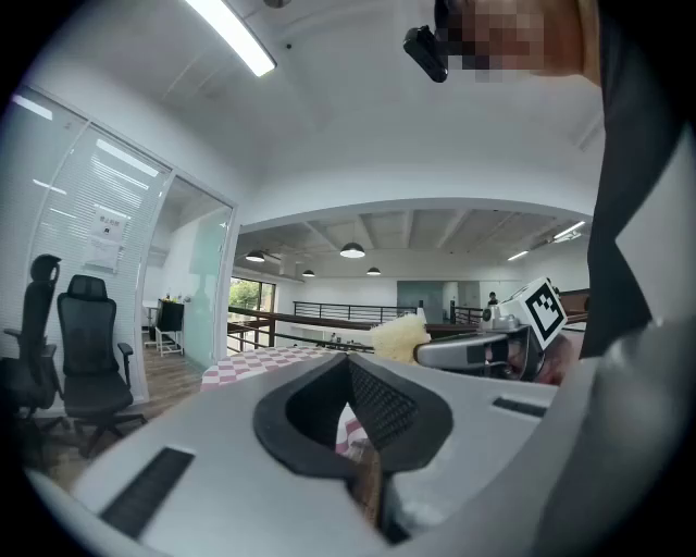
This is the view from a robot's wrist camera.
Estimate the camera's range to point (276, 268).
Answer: Roughly 5.492 m.
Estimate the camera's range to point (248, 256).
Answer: Roughly 3.928 m.
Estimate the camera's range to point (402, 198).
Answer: Roughly 1.443 m.
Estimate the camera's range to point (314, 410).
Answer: Roughly 0.074 m.
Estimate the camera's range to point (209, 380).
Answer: Roughly 0.566 m.
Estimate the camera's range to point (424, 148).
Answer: Roughly 1.447 m.
